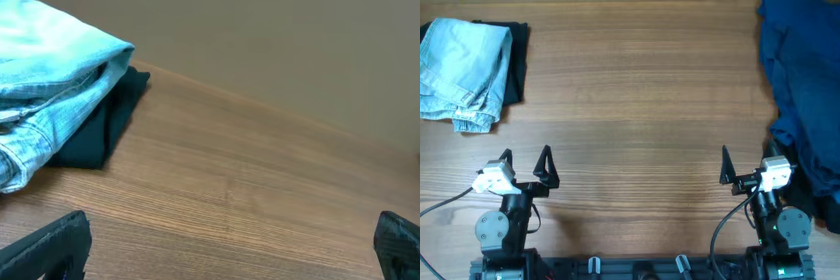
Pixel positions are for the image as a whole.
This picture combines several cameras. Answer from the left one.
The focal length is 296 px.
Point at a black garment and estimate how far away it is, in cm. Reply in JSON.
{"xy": [99, 126], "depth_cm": 33.0}
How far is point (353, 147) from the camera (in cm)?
63.8
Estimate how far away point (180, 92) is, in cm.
54.2
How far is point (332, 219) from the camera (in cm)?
40.3
